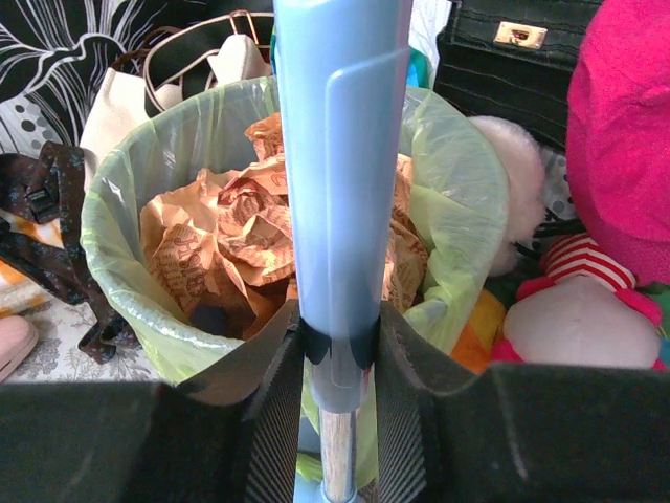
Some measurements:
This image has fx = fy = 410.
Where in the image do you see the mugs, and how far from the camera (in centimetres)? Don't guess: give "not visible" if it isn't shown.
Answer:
not visible
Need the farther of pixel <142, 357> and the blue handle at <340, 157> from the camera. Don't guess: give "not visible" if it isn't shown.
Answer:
Looks like pixel <142, 357>.
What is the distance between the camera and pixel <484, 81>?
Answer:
Somewhere near 40.5 centimeters.
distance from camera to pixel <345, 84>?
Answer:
Depth: 7.0 centimeters.
